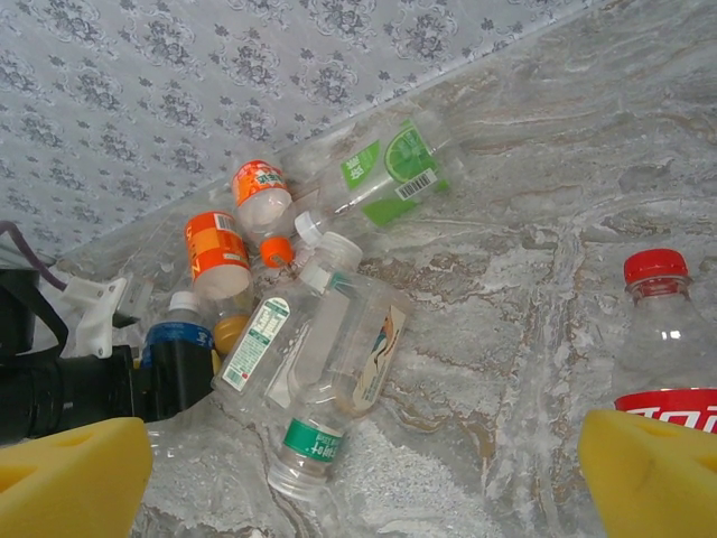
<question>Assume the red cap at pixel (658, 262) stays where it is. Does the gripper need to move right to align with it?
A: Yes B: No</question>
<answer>A</answer>
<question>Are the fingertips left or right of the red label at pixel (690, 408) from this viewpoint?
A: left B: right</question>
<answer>A</answer>
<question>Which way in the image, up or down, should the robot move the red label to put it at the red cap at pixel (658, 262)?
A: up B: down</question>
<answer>A</answer>
